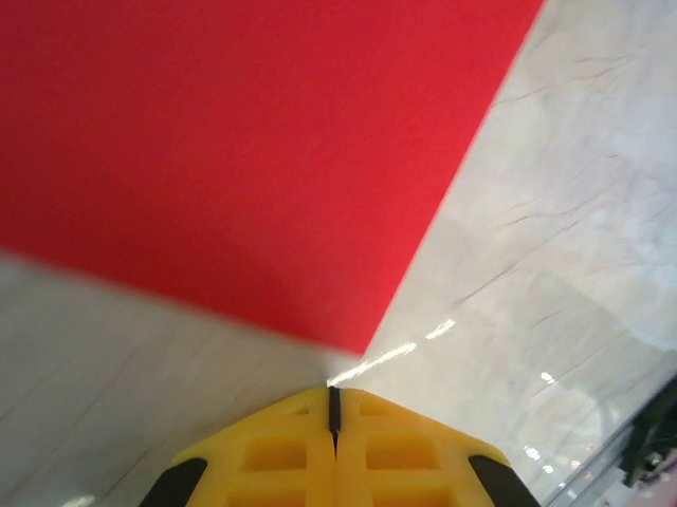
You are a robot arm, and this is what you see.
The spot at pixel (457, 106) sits 0.087 m from the camera.
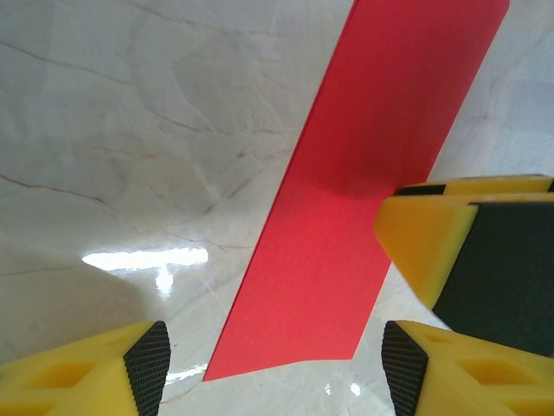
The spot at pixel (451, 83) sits 0.158 m from the camera.
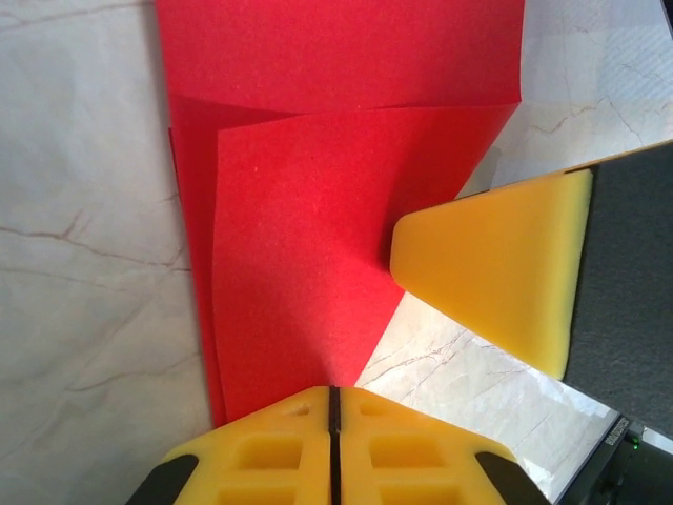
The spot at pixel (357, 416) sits 0.075 m from the camera.
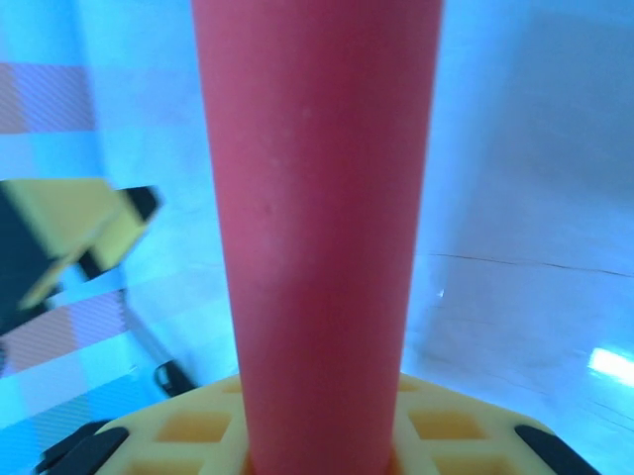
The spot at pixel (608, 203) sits 0.118 m from the camera.
